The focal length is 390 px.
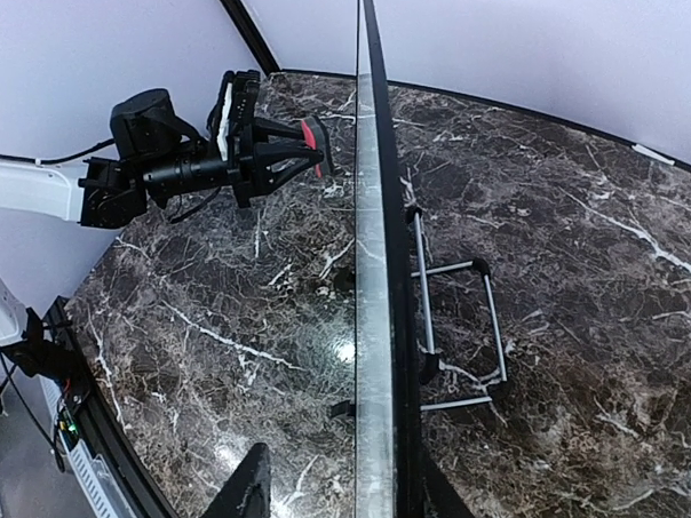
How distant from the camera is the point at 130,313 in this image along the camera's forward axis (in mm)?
572

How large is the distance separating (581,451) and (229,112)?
0.46m

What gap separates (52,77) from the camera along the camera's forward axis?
1.732ft

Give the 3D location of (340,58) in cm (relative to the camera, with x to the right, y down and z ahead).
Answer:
(-0.9, -40.3, 72.0)

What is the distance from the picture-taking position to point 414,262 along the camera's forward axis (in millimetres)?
443

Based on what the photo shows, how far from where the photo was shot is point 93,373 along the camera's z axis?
21.09 inches

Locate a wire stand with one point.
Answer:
(454,328)

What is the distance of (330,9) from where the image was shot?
60.9cm

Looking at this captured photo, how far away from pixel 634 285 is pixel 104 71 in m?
0.91

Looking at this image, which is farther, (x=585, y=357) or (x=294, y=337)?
(x=294, y=337)

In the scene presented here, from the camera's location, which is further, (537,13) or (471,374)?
(537,13)

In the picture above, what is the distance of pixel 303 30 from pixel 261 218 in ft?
1.41

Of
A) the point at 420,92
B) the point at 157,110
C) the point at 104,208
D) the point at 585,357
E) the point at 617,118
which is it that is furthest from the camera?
the point at 420,92

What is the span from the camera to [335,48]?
697mm

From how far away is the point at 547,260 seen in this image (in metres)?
0.39

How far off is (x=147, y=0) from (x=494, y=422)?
89.9cm

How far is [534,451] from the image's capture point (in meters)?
0.30

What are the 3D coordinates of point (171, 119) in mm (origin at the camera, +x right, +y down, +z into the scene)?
(-180, -145, 362)
